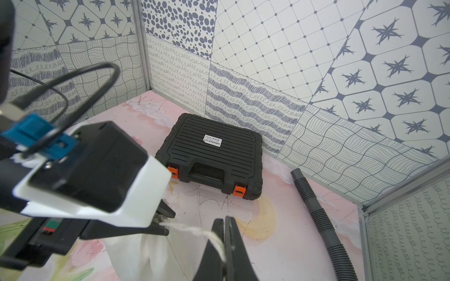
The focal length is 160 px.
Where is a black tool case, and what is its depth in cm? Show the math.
Location: (210, 152)
Edges: (164, 141), (261, 168)
Apparent size = √((261 - 164)² + (168 - 141)²) = 101 px
Actual size ≈ 35.6 cm
Distance from the camera = focal length · actual size / apparent size = 160 · 35.6 / 101 = 56.4 cm
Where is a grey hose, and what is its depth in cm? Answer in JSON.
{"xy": [343, 265], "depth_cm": 43.1}
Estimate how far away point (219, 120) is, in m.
0.808
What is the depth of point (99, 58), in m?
0.663
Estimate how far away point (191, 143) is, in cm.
57.7
